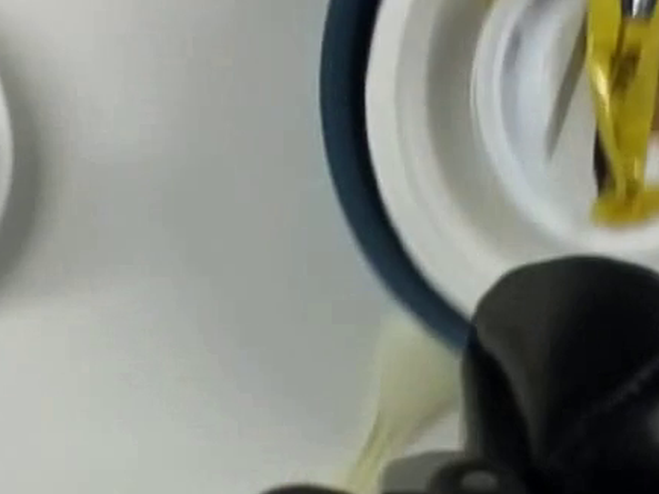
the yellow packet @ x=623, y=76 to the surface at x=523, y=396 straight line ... 185 millimetres
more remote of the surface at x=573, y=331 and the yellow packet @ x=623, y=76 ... the yellow packet @ x=623, y=76
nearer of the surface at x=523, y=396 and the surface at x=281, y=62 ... the surface at x=523, y=396
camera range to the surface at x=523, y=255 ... 324 millimetres
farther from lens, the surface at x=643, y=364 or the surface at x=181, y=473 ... the surface at x=181, y=473
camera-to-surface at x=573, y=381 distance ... 139 millimetres
